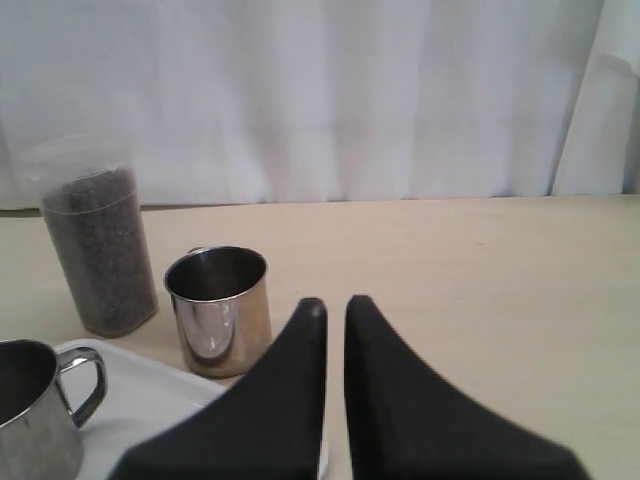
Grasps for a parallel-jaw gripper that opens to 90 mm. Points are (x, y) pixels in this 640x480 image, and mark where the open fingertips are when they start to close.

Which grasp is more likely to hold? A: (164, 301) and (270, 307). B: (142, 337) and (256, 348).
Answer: A

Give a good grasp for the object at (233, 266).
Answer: [[167, 299], [274, 296]]

